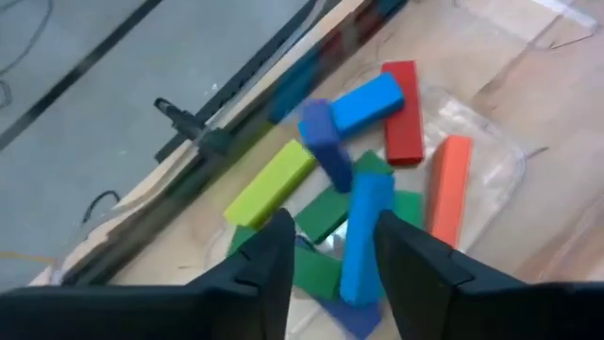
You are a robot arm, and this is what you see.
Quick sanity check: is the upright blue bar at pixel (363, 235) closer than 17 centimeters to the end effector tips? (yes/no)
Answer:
yes
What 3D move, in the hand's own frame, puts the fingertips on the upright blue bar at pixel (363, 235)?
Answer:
right 2.4 centimeters, then down 3.8 centimeters, then forward 5.7 centimeters
